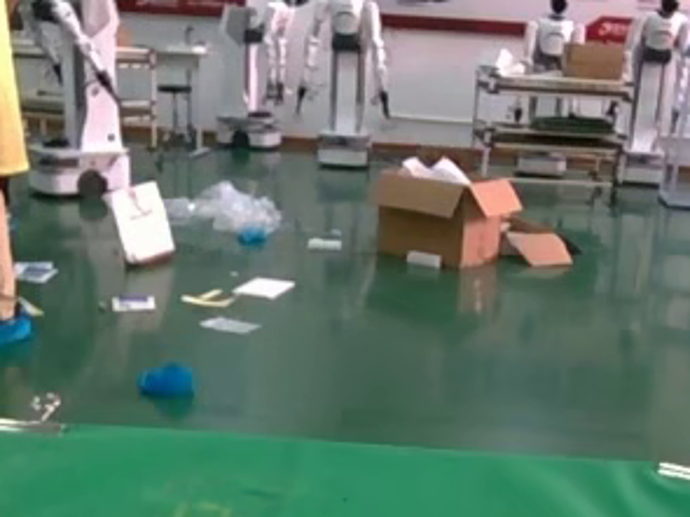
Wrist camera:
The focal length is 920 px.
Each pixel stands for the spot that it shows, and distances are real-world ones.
| point-to-point distance point (356, 373)–point (588, 506) | 2.22 m. |
| point (649, 90) z distance from camera | 5.75 m. |
| sensor-to-point (588, 506) distance | 0.69 m. |
| point (649, 90) to point (214, 370) straight line | 3.94 m. |
| point (590, 415) ↔ point (578, 359) distance | 0.49 m. |
| point (590, 415) observed depth | 2.62 m. |
| depth order point (618, 59) vs point (356, 373) - farther | Point (618, 59). |
